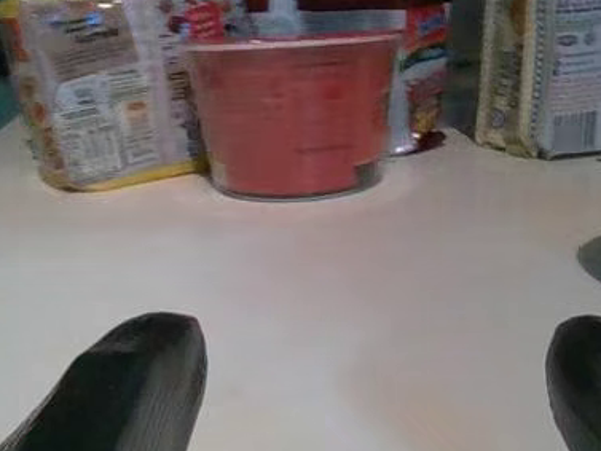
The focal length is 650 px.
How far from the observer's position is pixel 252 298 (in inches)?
9.34

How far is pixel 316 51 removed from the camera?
0.327 meters

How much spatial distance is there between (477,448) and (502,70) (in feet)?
1.076

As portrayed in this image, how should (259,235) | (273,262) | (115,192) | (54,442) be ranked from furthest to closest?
(115,192) > (259,235) > (273,262) > (54,442)

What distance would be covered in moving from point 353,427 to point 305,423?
0.040 ft

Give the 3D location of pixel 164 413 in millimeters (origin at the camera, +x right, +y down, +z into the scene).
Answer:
(-18, 25, 84)

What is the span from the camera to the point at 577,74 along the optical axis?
38.3 centimetres

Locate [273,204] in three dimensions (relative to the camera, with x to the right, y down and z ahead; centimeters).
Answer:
(-1.4, -1.1, 35.3)

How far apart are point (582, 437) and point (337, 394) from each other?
3.50 inches

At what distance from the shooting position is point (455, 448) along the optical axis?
14.6 centimetres

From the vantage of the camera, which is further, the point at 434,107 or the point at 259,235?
the point at 434,107

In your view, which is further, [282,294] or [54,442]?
[282,294]

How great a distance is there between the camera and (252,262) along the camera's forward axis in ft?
0.895

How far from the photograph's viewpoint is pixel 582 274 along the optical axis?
23.6 cm

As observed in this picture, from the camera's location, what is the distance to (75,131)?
0.395 meters

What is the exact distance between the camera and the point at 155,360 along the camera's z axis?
0.276 feet

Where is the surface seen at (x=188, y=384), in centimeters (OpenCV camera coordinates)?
(-1.7, 2.4, 9.8)

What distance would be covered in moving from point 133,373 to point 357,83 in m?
0.283

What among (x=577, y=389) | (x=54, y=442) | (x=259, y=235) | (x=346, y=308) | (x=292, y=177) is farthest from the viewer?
(x=292, y=177)

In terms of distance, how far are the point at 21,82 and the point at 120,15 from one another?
72mm

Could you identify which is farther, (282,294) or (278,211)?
(278,211)

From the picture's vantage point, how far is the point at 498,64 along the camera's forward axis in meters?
0.428
